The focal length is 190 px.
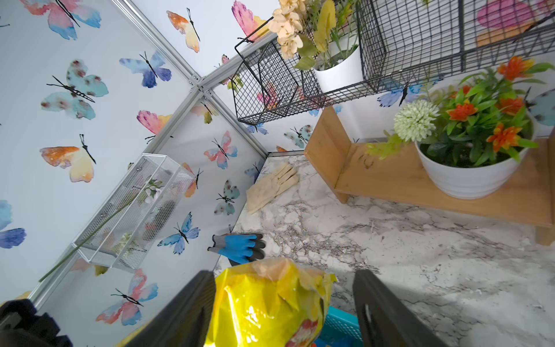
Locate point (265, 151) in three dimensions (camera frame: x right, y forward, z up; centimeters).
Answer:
(-6.5, 95.1, 9.3)

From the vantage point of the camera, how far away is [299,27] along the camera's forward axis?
0.955 ft

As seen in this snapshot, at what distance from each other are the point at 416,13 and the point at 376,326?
1.512 feet

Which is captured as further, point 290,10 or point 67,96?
point 67,96

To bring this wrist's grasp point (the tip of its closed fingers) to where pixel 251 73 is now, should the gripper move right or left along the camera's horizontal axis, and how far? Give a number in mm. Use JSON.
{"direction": "left", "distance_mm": 77}

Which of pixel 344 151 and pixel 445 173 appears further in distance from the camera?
pixel 344 151

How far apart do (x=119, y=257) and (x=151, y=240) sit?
6.8 cm

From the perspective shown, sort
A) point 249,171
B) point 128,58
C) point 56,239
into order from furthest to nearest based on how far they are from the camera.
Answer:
point 249,171 → point 128,58 → point 56,239

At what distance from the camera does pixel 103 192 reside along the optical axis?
555mm

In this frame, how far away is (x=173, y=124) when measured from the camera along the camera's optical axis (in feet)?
2.14

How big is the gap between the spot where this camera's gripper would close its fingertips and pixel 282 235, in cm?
54.3

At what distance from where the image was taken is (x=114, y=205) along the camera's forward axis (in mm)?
521

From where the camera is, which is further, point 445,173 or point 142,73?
point 142,73

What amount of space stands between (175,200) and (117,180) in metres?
0.21

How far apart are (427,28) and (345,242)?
0.44m

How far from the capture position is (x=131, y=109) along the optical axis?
1.973 ft

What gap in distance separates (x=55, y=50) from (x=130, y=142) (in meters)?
0.25

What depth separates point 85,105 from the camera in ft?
1.74

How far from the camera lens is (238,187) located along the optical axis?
2.886 ft

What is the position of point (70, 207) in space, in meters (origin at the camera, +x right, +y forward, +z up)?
(-0.545, 0.507, -0.085)

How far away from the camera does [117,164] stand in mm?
579

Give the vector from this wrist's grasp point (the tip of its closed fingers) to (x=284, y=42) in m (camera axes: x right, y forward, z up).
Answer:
(0.008, 0.206, 0.239)

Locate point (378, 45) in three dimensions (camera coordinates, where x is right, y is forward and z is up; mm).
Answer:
(187, 363, 222)

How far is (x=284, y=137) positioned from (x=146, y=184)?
0.50m

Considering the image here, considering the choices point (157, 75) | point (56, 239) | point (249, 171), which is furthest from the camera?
point (249, 171)

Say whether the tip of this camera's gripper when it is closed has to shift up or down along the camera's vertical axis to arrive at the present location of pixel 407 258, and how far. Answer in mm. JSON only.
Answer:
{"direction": "down", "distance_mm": 117}

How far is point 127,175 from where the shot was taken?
544mm
